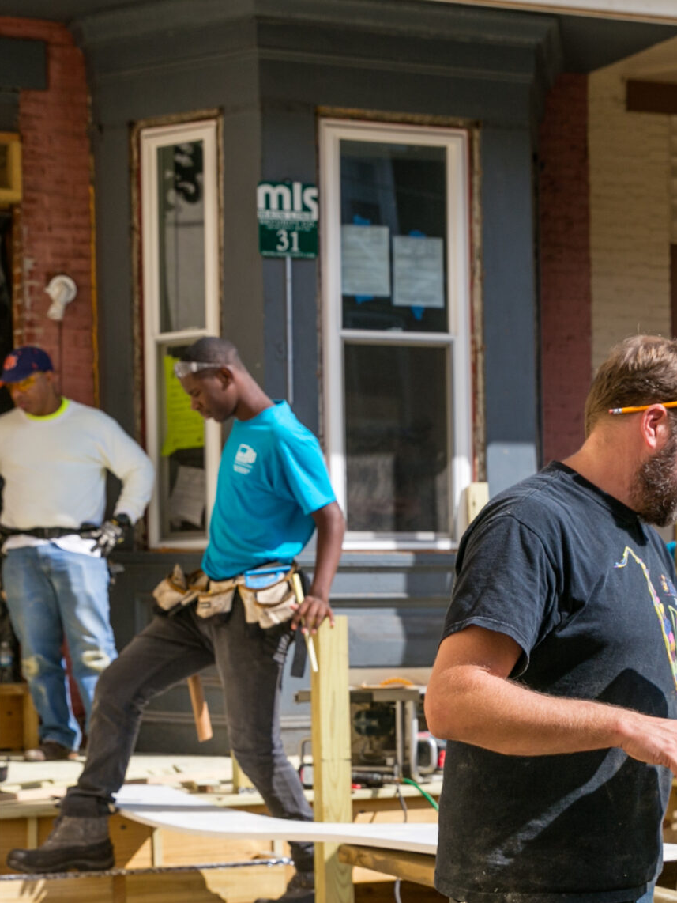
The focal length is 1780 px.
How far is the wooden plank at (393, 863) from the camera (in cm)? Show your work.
Opposite edges: (340, 857), (434, 871)
True size ≈ 30.5 cm
Size in pixels = √((434 - 340)² + (871 - 857)²) = 95 px
Distance = focal length · true size / size in pixels = 1780 · 30.5 / 95 = 571.5 cm
